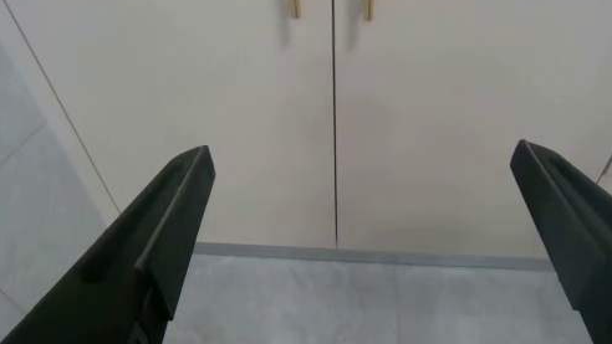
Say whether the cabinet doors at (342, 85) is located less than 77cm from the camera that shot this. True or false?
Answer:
True
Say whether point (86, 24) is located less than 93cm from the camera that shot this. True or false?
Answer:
True
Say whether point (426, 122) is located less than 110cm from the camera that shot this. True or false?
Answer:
True
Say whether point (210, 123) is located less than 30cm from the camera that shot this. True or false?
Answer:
False
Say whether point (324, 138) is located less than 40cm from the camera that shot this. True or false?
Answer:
False
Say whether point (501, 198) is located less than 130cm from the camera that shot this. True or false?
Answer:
True
